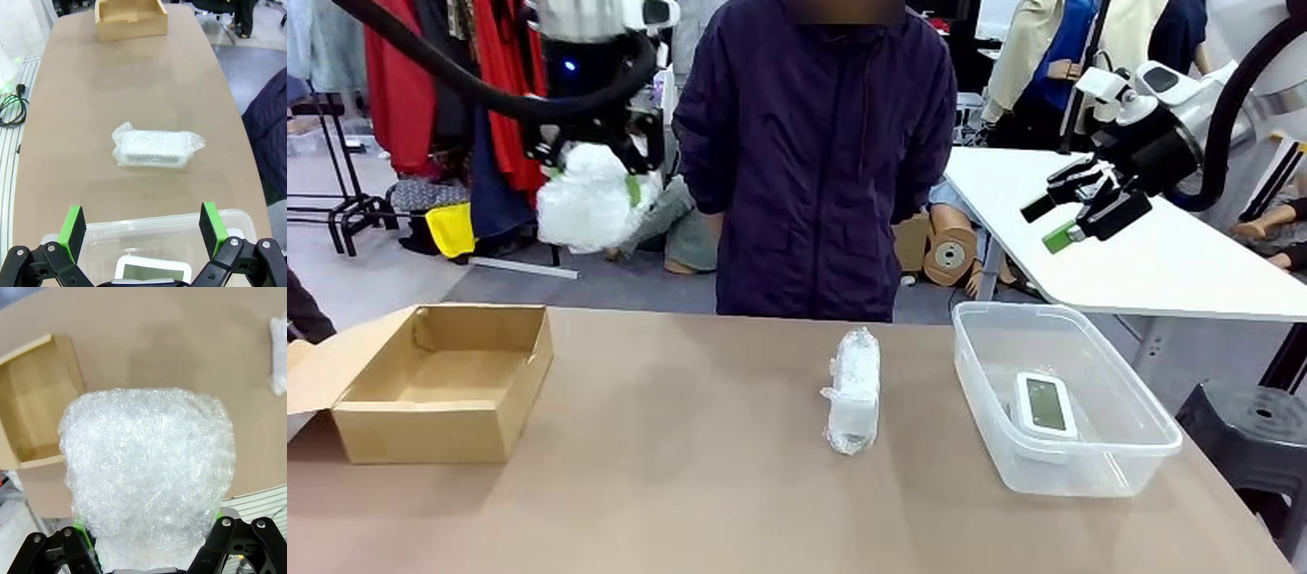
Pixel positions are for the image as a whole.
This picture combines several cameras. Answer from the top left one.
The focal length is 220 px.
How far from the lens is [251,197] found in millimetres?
448

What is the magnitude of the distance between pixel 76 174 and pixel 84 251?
17.7 centimetres

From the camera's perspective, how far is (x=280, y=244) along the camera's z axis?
1167 millimetres

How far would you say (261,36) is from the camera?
219.5 cm

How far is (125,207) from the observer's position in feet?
1.47

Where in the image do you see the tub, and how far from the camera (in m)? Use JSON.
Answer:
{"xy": [102, 236], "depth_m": 0.373}

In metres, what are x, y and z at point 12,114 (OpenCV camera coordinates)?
(-0.508, -0.115, 0.736)

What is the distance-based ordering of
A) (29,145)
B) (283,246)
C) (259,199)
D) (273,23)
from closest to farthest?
1. (259,199)
2. (29,145)
3. (283,246)
4. (273,23)

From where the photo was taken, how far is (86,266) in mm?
391

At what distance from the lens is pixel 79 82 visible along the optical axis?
0.62 meters

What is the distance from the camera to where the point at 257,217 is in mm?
426

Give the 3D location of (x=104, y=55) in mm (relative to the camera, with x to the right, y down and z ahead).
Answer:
(-125, -288, 671)

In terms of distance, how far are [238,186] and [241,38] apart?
231.1 cm

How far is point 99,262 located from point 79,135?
304mm

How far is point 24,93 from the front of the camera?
780mm

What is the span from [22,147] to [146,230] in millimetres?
392

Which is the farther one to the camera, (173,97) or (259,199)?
(173,97)

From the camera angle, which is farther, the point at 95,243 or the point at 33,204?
the point at 33,204
